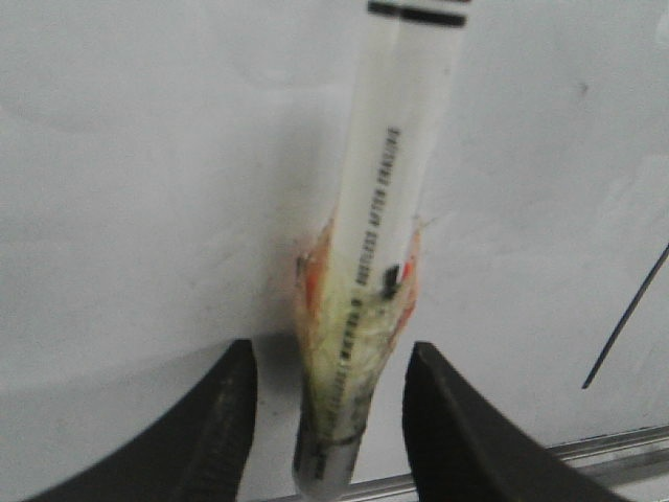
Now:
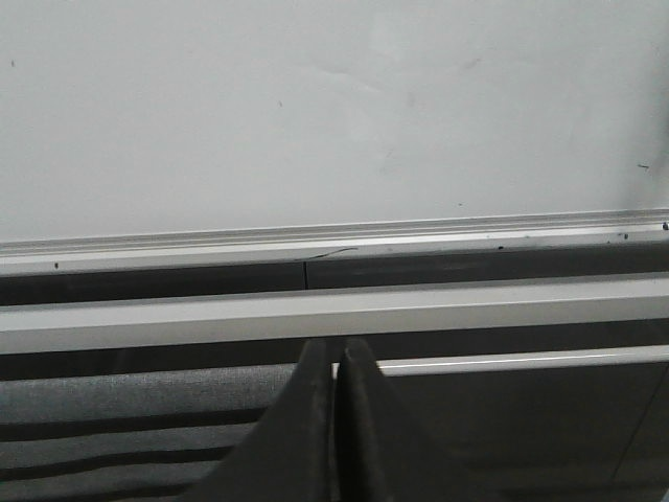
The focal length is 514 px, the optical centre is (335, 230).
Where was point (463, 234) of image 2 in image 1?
out of view
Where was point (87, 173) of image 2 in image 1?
out of view
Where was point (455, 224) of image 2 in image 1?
out of view
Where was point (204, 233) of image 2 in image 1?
out of view
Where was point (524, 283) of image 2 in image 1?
out of view
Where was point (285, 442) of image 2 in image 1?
on the gripper
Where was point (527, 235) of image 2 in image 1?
out of view
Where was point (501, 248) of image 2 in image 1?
out of view
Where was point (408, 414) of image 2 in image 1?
on the gripper
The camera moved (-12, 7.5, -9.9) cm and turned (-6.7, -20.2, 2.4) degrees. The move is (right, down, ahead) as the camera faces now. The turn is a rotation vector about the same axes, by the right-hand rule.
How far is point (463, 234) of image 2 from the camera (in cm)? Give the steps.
Same point in image 1: out of view, so can't triangulate
Estimated depth ≈ 26.3 cm
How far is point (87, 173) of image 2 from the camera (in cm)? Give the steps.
Same point in image 1: out of view, so can't triangulate
Estimated depth ≈ 23.7 cm
